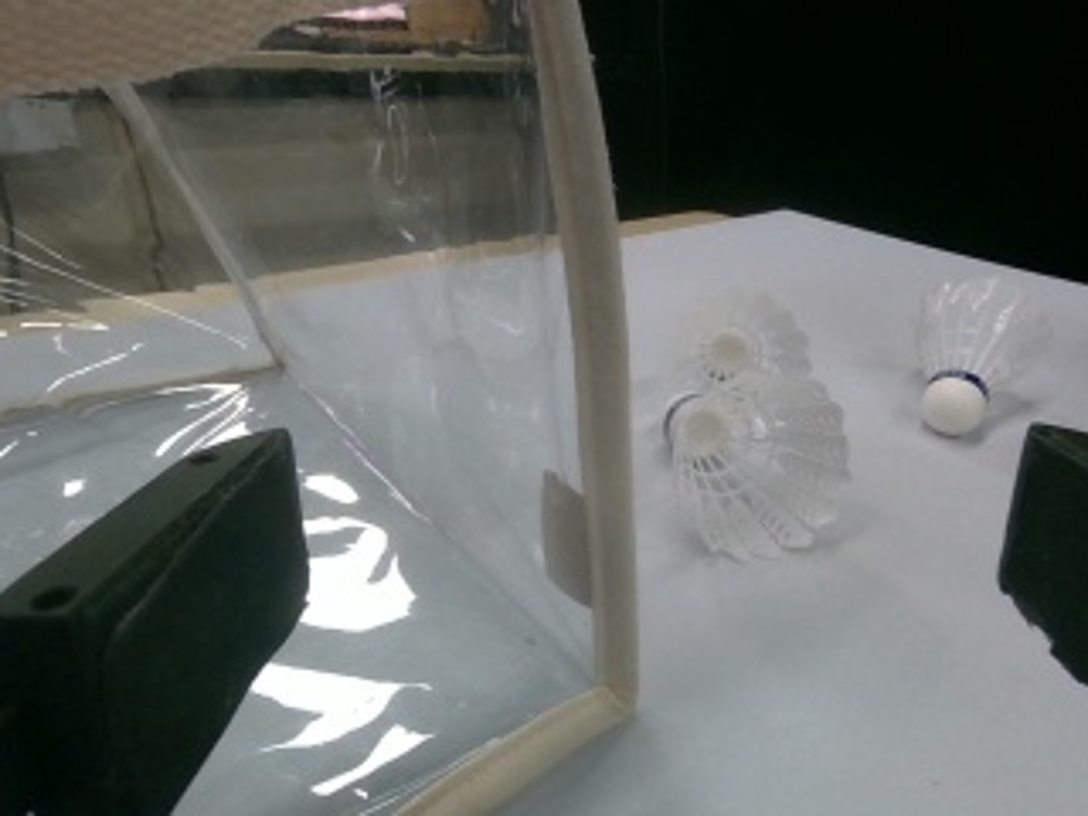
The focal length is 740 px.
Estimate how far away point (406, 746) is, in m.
0.17
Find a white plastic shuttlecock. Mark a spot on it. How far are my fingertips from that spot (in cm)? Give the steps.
Where the fingertips would meet: at (646, 450), depth: about 11.2 cm
White plastic shuttlecock: at (984, 331), depth: about 33.8 cm
Ahead = object depth - fingertip depth = 33.8 - 11.2 = 22.6 cm
Right of the fingertips: about 17.8 cm
Down from the fingertips: about -4.1 cm
Distance = sqrt(ahead^2 + right^2 + down^2) = sqrt(22.6^2 + 17.8^2 + (-4.1)^2) = 29.1 cm
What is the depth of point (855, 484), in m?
0.28
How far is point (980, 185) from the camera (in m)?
0.81
